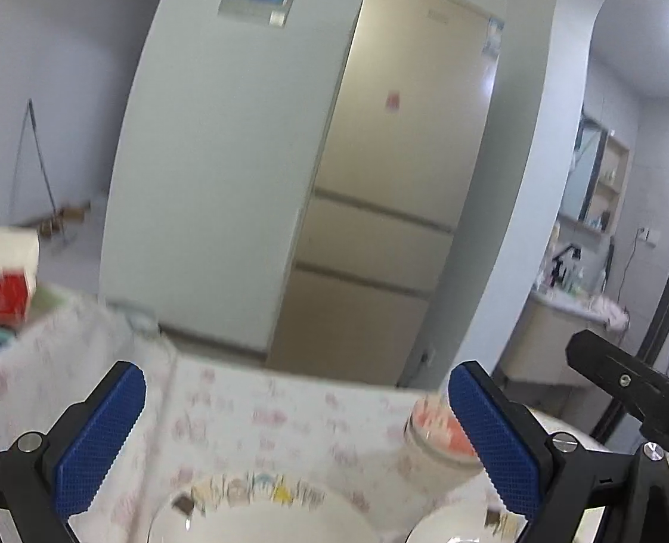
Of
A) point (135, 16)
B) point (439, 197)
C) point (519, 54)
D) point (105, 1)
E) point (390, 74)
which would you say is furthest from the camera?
point (135, 16)

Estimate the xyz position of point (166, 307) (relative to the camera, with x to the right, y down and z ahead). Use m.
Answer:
(-0.865, 0.192, 1.748)

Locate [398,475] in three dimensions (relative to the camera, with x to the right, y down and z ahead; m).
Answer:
(0.087, 0.261, 0.412)

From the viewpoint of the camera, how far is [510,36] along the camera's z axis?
1.42 metres

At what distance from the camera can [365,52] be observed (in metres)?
1.02

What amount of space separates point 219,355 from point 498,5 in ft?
7.92

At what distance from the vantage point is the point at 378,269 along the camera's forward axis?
1.24 meters

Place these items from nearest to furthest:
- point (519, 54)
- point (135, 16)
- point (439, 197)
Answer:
point (439, 197) < point (519, 54) < point (135, 16)

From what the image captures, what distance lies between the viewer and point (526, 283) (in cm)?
141.6

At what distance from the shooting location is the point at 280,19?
1.38 metres

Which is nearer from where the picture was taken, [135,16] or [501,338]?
[501,338]

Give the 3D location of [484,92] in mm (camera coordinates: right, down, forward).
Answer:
(539, -615, 1095)

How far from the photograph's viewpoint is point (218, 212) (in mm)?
1630

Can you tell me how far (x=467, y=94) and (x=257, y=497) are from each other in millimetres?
1257

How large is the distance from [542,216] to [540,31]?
836 mm

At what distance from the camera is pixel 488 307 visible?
142.8 cm

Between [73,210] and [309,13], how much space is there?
2.79 metres

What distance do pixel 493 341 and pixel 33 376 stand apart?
1.60 m

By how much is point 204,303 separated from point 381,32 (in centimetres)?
146.6

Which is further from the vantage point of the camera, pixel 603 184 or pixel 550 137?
pixel 603 184

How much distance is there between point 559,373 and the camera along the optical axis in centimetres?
161.7

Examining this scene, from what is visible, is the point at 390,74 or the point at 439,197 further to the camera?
the point at 439,197

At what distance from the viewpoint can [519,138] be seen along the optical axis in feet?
4.36
